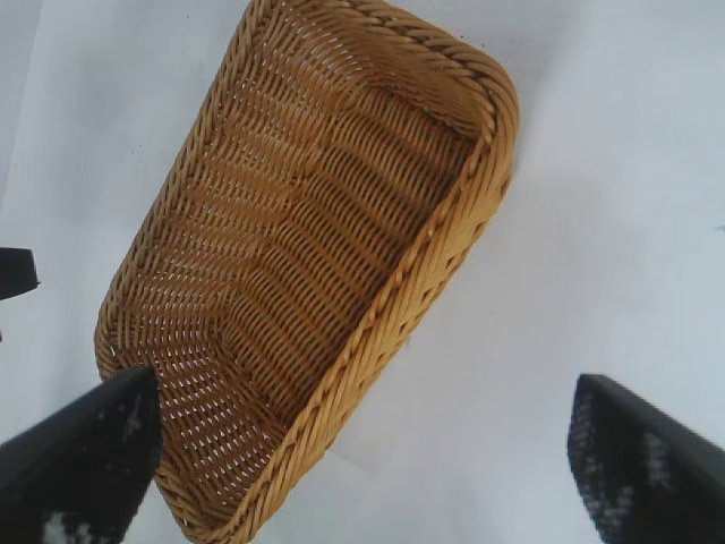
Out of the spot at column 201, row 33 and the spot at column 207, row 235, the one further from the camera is the spot at column 201, row 33.
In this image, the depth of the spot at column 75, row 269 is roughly 0.547 metres.
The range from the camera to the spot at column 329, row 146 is 0.382 metres.
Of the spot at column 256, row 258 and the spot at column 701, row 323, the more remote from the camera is the spot at column 256, row 258.
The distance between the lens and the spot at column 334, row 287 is 0.368 metres.
